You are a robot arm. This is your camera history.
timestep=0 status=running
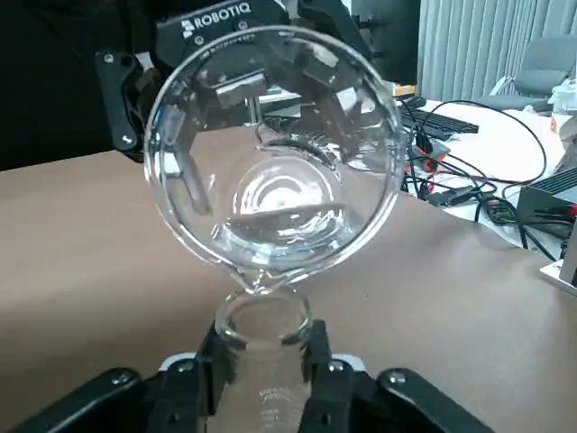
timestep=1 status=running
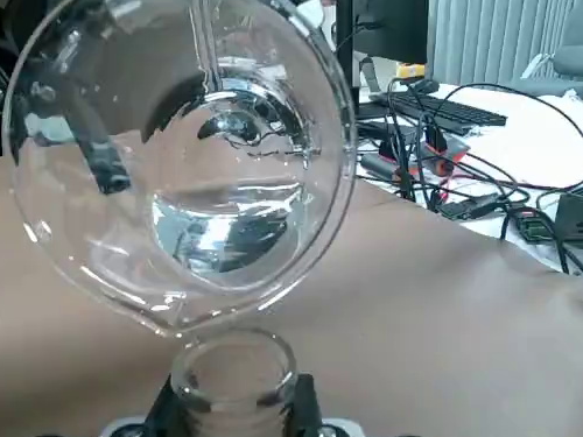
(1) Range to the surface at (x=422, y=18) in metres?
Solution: The camera is 0.95 meters from the surface at (x=422, y=18).
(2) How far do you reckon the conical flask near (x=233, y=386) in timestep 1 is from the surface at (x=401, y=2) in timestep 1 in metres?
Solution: roughly 1.05 meters
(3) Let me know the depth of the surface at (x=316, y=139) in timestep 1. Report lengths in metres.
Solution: Looks like 0.18 meters.
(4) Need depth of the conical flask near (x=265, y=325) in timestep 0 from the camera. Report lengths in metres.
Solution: Depth: 0.14 meters.
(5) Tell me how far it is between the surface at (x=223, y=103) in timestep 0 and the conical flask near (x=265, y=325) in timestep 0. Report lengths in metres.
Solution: Somewhere around 0.10 meters.
